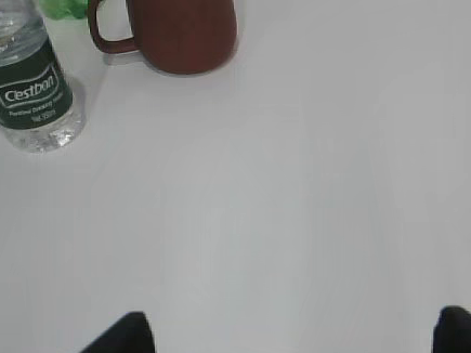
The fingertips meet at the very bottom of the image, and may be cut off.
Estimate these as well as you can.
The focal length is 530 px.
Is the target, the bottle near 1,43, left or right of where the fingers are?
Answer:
left
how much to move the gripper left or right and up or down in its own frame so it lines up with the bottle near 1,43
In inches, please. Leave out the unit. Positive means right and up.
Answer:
-7.1, 1.8
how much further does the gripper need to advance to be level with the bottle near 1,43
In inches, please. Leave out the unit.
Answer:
10.4
